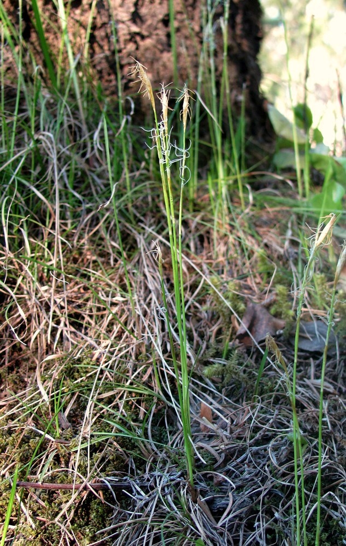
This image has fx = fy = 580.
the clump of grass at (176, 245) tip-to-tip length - 23.3 centimeters
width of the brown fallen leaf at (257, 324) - 3.2 centimeters
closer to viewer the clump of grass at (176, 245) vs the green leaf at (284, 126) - the clump of grass
